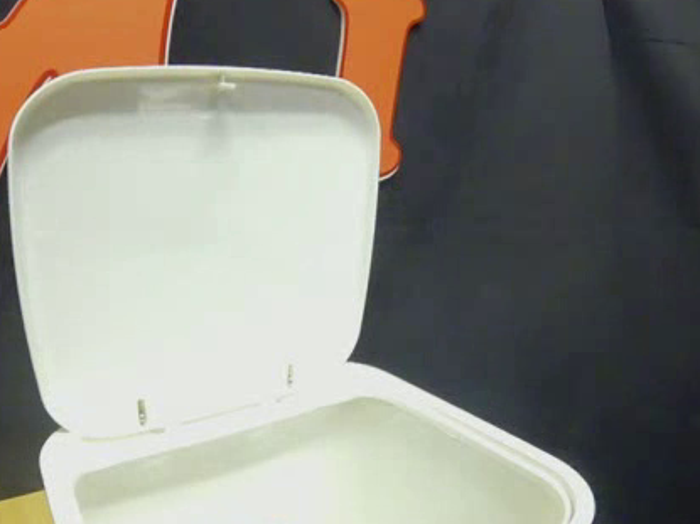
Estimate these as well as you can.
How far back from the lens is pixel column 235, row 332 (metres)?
About 0.274 m.
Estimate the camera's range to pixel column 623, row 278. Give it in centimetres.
About 77.5 cm.
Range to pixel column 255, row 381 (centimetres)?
About 28.9 cm.
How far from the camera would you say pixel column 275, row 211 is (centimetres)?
About 27.0 cm.
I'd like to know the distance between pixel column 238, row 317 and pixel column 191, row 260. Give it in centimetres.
About 4.5 cm.
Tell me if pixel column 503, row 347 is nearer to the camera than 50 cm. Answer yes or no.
No.
